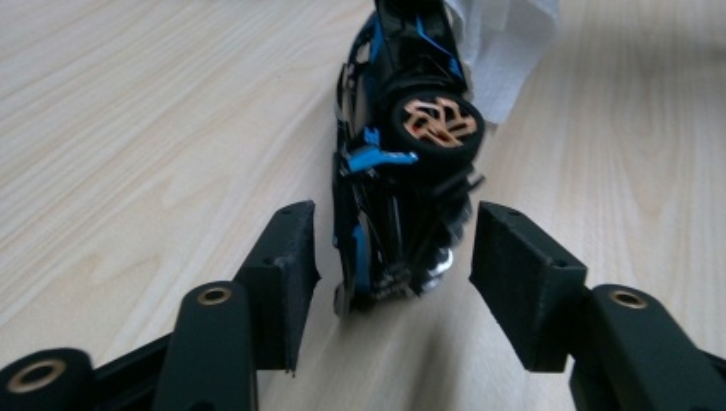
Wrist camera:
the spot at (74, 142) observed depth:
16.9cm.
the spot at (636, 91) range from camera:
19.9cm.
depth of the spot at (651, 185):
15.9cm.
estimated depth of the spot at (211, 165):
16.3cm.
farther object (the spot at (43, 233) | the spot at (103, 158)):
The spot at (103, 158).
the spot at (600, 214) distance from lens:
14.9cm.
